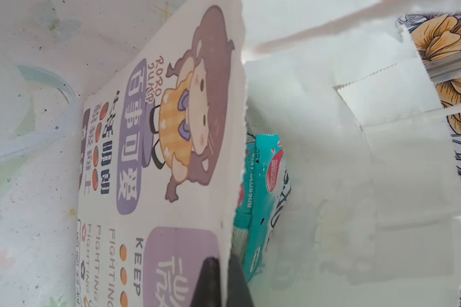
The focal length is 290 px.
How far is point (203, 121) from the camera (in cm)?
10.8
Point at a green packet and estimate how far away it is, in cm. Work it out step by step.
Pixel: (265, 185)
Edges: (250, 279), (273, 134)
Size in the image = sqrt((273 - 250)**2 + (279 - 134)**2) = 147 px
Actual size ~ 11.3 cm
Depth = focal length * actual size / size in the image = 290 * 11.3 / 147 = 22.3 cm
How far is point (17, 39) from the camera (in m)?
0.287
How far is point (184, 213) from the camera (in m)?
0.112
